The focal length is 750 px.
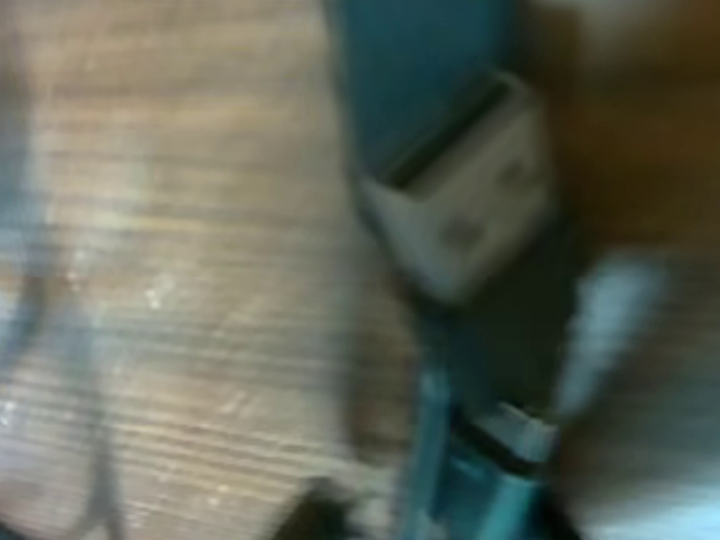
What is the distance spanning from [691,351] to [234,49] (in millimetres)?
53

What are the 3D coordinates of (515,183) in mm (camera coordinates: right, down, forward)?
(13, -7, 61)

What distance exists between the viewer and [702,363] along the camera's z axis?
0.235 feet

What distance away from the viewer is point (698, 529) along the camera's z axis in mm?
85

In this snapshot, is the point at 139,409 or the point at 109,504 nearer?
the point at 139,409

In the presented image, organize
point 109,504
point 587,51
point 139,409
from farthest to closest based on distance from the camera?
point 109,504 → point 139,409 → point 587,51

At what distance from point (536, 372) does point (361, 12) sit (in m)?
0.038

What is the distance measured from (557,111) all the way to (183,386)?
0.071 m

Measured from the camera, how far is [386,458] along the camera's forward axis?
0.101m

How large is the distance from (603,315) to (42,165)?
6.8 cm

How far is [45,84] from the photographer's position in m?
0.086

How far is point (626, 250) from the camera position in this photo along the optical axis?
0.222 ft

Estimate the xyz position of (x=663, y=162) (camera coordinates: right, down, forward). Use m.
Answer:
(0.026, -0.009, 0.061)

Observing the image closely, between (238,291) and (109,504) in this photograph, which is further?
(109,504)

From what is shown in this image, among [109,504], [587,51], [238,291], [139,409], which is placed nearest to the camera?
[587,51]

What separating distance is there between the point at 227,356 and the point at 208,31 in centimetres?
4.6

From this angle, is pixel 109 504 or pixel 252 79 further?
pixel 109 504

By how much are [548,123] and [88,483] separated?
11.4 cm

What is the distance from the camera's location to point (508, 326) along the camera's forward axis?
69mm

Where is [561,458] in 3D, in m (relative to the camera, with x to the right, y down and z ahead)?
(0.024, 0.022, 0.088)

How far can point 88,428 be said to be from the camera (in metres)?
0.129

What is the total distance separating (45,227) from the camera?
10.2 centimetres

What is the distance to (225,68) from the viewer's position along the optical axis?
74 mm
